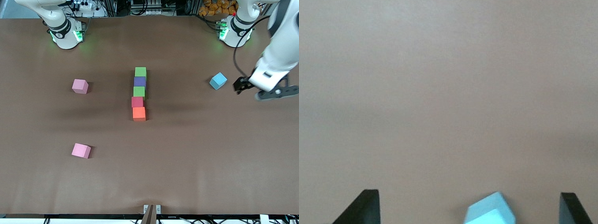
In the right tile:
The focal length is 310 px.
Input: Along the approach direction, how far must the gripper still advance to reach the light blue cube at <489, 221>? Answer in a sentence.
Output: Projected onto the approach axis, the distance from the fingertips to the light blue cube at <489, 221> comes to 30.6 centimeters.
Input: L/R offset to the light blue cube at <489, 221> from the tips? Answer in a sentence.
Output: The side offset from the fingertips to the light blue cube at <489, 221> works out to 1.0 centimeters to the right.
